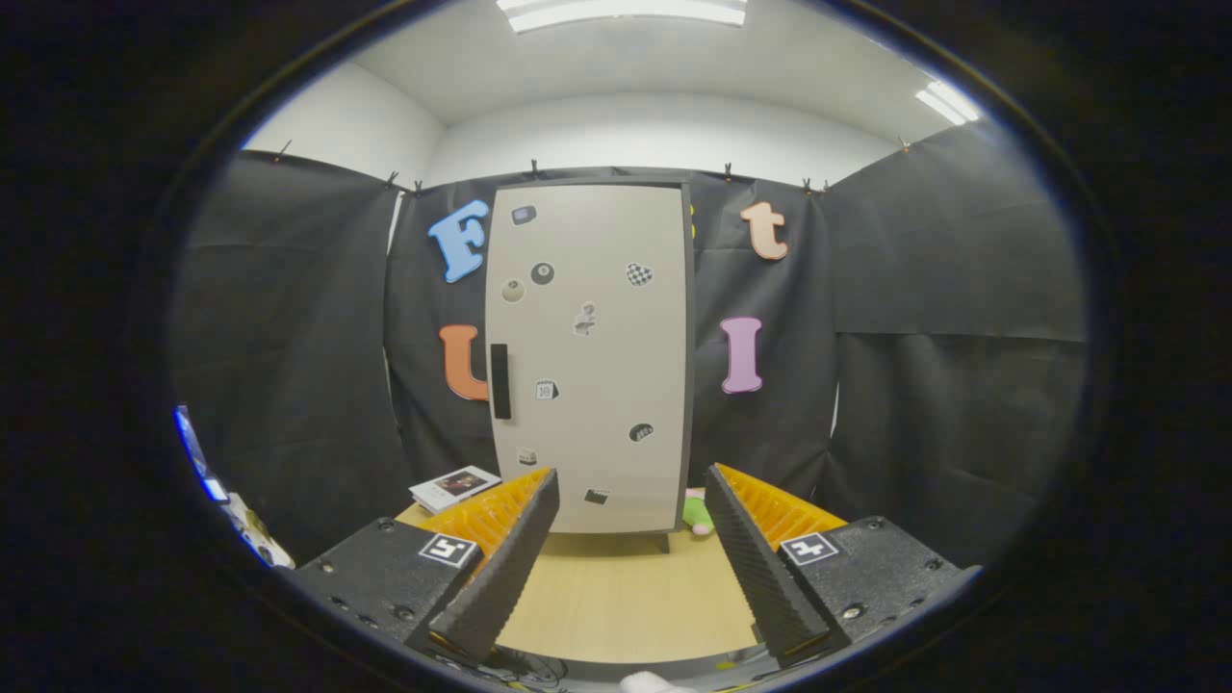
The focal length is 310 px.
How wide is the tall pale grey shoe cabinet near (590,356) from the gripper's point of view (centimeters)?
38.1 cm
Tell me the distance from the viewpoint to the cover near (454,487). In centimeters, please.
72.3 cm
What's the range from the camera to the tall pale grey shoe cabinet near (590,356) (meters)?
0.546 m
